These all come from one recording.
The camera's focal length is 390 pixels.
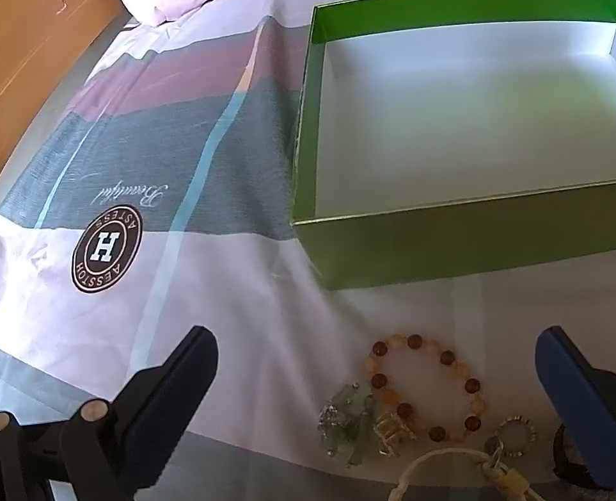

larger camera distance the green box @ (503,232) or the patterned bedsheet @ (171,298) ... patterned bedsheet
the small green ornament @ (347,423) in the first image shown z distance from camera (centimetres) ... 18
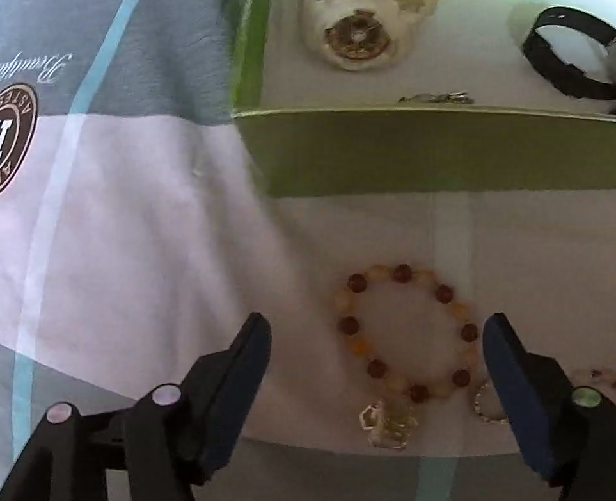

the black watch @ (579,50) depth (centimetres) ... 17
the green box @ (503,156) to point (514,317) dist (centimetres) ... 7
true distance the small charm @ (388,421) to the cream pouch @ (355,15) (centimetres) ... 16
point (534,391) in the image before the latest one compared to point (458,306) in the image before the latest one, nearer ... point (534,391) in the image before the latest one
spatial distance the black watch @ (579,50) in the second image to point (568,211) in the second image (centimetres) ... 11
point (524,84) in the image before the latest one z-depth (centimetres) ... 26
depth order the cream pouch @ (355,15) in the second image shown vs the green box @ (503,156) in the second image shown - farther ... cream pouch
